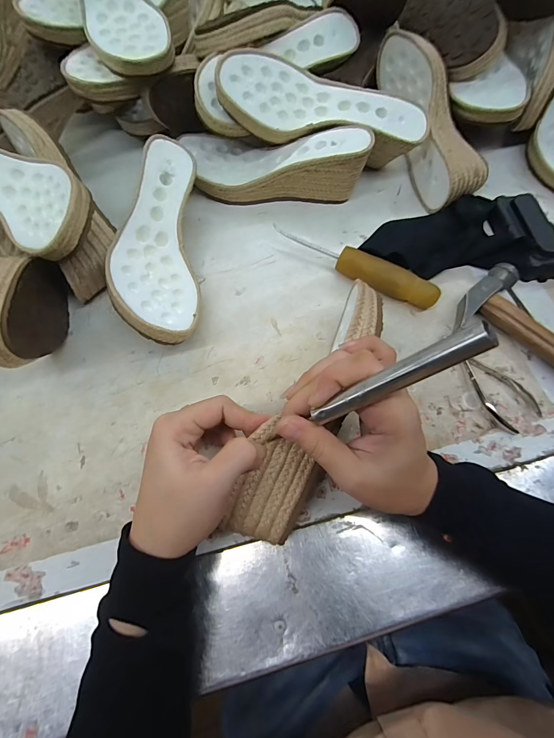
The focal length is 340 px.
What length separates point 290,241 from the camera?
15.05 inches

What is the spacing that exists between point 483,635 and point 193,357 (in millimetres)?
443

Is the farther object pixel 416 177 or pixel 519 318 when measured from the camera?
pixel 416 177

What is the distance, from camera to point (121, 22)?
1.206 ft

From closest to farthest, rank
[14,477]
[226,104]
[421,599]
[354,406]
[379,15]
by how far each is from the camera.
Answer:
1. [354,406]
2. [421,599]
3. [14,477]
4. [226,104]
5. [379,15]

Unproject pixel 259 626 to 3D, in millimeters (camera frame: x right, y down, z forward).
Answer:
(-13, 193, 254)

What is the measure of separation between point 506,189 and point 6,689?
0.666 m

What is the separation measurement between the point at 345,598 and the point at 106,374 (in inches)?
11.10

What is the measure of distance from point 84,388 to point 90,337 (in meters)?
0.058

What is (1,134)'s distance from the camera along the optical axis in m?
0.388

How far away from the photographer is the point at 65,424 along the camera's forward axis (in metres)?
0.305

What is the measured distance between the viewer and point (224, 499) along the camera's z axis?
0.193 meters

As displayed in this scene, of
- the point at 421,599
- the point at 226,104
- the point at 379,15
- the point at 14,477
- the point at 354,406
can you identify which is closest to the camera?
the point at 354,406

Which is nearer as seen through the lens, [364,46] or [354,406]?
[354,406]

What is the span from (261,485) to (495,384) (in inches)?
9.16

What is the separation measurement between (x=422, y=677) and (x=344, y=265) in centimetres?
39.8

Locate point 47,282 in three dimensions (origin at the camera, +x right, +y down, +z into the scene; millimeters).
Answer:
(-217, -81, 320)

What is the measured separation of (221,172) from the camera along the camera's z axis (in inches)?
15.71

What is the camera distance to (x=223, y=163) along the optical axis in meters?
0.407

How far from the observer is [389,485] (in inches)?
7.72

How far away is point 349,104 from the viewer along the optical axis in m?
0.375

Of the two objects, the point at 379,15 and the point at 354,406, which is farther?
the point at 379,15

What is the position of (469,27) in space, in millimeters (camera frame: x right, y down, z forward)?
(218, -388, 385)
